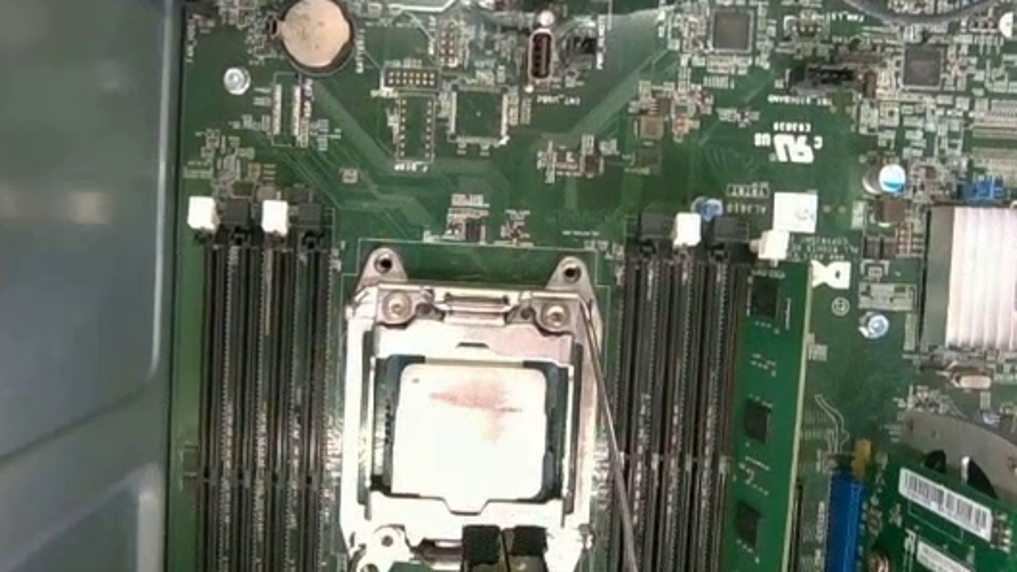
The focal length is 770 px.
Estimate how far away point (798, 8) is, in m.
0.226
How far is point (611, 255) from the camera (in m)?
0.229
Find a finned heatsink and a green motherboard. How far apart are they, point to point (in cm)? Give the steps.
Finned heatsink: pixel (1002, 284), depth ≈ 21.9 cm
Green motherboard: pixel (515, 120), depth ≈ 22.7 cm
Offset across the image ≈ 14.9 cm
Depth offset = 22.7 - 21.9 = 0.8 cm
Straight-line distance = sqrt(offset across the image^2 + depth offset^2) = sqrt(14.9^2 + 0.8^2) = 14.9 cm
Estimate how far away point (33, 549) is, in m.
0.164
